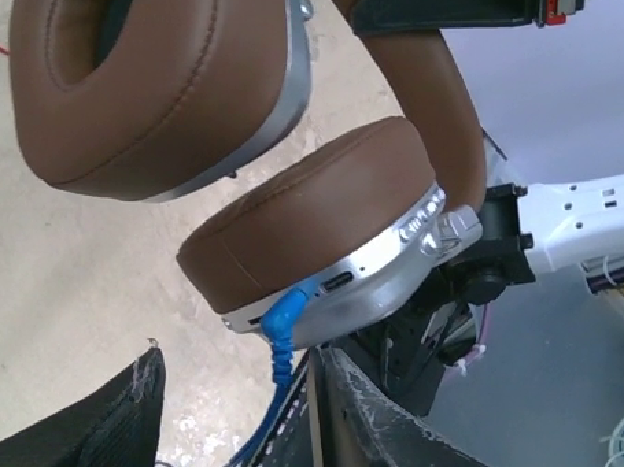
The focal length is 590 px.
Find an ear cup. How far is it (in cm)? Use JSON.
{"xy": [342, 195], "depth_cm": 14.4}
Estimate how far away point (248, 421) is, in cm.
46.4
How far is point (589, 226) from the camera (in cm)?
44.4
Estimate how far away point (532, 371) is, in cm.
67.3
